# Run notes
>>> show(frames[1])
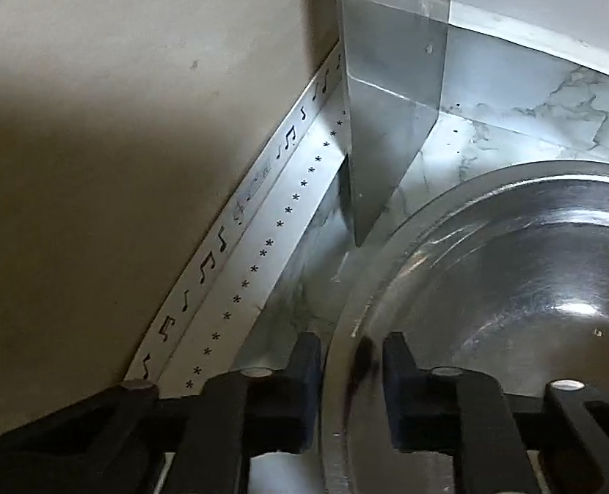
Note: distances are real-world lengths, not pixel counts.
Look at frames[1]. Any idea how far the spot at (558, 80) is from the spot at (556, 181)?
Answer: A straight line from the spot at (558, 80) to the spot at (556, 181) would be 3.3 inches long.
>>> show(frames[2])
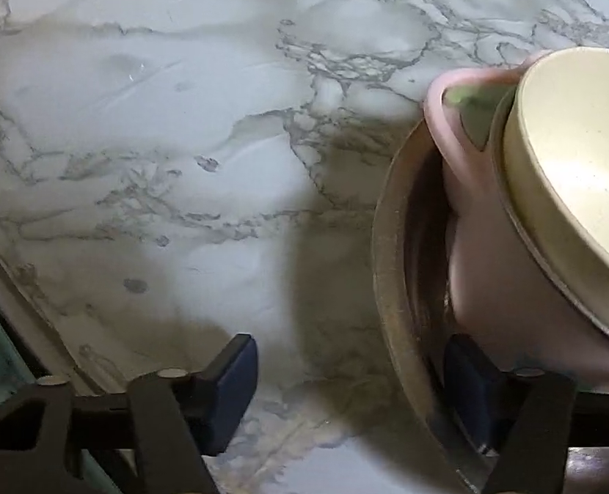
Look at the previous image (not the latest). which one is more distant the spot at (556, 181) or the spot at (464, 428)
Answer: Comparing the spot at (556, 181) with the spot at (464, 428), the object at greater depth is the spot at (556, 181).
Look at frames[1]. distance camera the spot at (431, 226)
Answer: Along the camera's viewing axis, the spot at (431, 226) is 7.1 inches out.
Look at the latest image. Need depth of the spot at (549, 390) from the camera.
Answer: Looking through the camera, the spot at (549, 390) is about 3.5 inches away.
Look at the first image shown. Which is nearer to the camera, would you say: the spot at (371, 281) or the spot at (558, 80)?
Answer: Between the spot at (558, 80) and the spot at (371, 281), the nearer to the camera turns out to be the spot at (371, 281).
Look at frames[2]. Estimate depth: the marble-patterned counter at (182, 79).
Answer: By my estimate, the marble-patterned counter at (182, 79) is 10.2 inches from the camera.
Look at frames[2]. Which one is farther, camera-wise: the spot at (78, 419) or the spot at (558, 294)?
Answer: In terms of distance to the camera, between the spot at (78, 419) and the spot at (558, 294) the larger belongs to the spot at (558, 294).
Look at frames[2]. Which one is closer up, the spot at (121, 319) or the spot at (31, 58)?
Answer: Checking the spot at (121, 319) against the spot at (31, 58), the one with less depth is the spot at (121, 319).
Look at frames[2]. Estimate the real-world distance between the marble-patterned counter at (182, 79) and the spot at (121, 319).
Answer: The estimated distance from the spot at (121, 319) to the marble-patterned counter at (182, 79) is 5.0 inches.
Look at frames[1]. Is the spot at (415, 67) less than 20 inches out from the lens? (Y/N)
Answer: Y
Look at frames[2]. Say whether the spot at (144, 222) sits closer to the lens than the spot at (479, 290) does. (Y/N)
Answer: N
